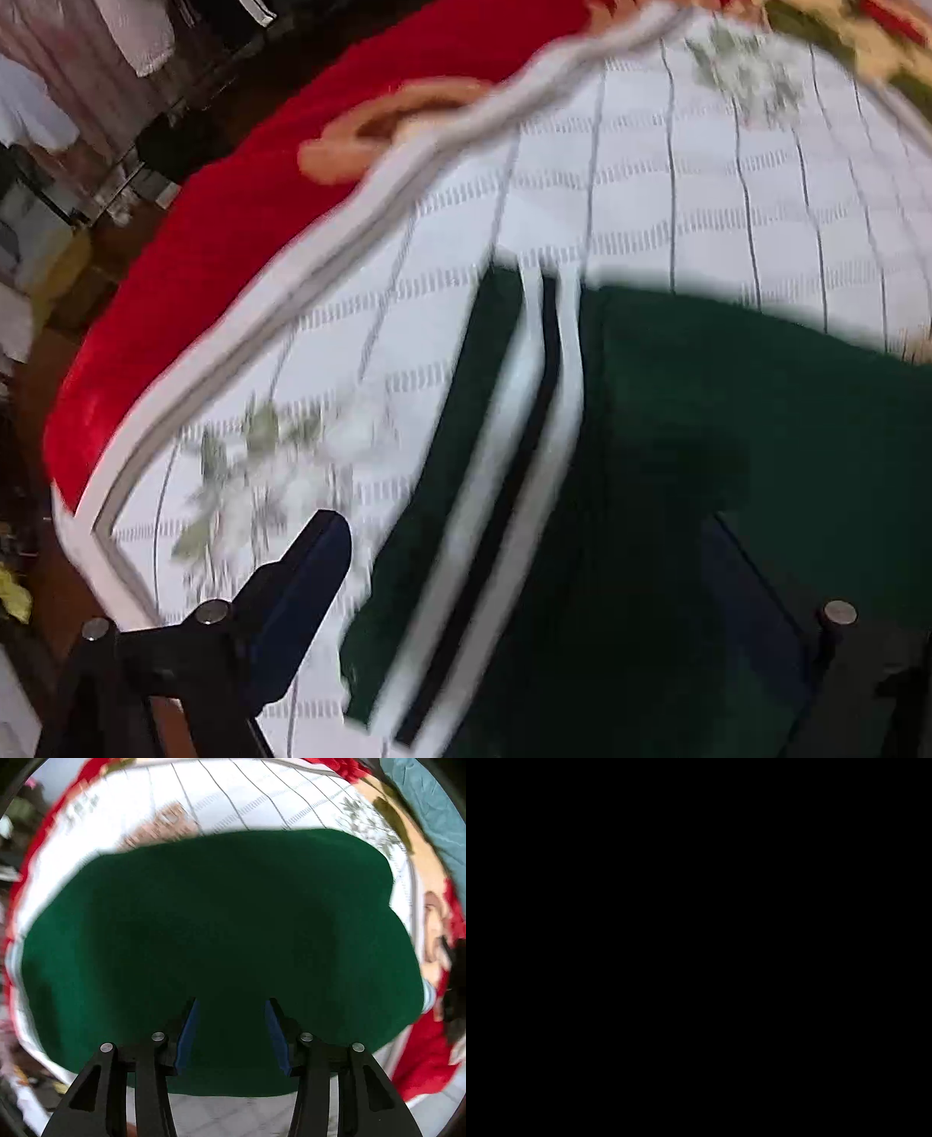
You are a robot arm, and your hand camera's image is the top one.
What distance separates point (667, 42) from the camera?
About 30.7 centimetres

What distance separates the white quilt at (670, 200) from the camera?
About 26.3 centimetres

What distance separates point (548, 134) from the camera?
About 29.5 centimetres

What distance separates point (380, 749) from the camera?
About 19.4 centimetres

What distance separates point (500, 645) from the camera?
About 20.2 centimetres

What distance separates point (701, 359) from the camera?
About 22.7 centimetres

